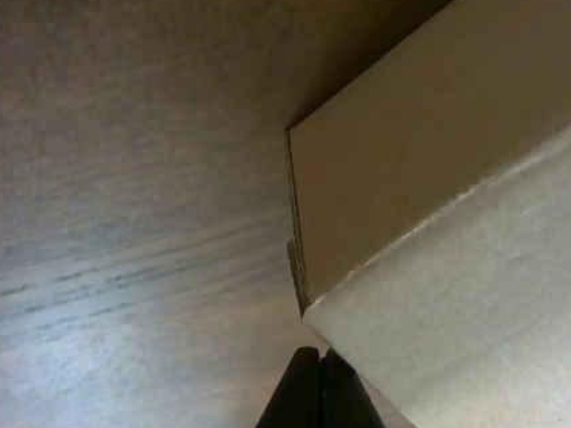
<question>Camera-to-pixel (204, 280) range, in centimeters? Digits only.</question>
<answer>19.2</answer>
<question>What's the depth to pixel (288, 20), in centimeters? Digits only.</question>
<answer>14.5</answer>
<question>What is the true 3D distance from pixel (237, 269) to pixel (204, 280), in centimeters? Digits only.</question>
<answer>1.5</answer>
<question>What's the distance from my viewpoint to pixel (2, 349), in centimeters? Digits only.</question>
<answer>20.5</answer>
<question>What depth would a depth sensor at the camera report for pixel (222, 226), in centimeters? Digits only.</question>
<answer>18.0</answer>
